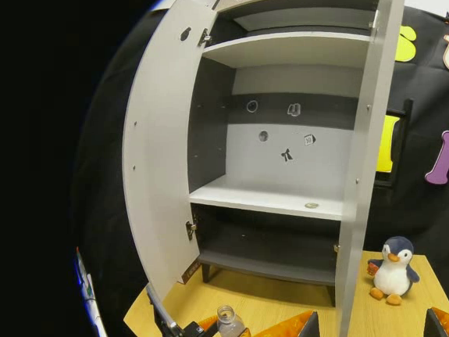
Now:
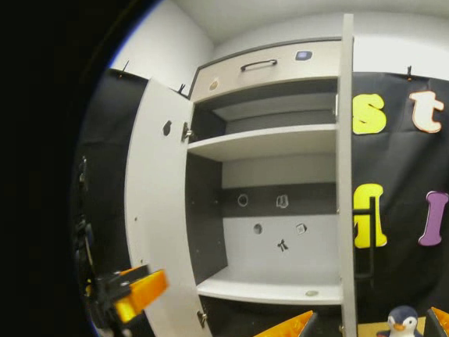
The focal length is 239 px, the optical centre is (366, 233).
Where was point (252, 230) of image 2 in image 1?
[257, 137]
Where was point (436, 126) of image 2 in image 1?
out of view
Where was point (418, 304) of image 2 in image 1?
[413, 240]
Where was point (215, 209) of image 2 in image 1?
[221, 114]
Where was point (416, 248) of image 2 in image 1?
[421, 183]
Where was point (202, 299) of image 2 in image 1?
[193, 208]
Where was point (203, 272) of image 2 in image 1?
[198, 179]
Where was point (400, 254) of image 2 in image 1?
[403, 186]
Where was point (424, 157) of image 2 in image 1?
[447, 97]
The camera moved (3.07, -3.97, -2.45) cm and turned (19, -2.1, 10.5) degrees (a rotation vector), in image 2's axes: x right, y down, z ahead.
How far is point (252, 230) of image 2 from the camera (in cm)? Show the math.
In image 1: (257, 137)
Lens distortion: too large to triangulate
Depth by eye ≈ 78.5 cm
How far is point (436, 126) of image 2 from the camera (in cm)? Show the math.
In image 1: out of view, so can't triangulate
Depth by eye ≈ 102.7 cm
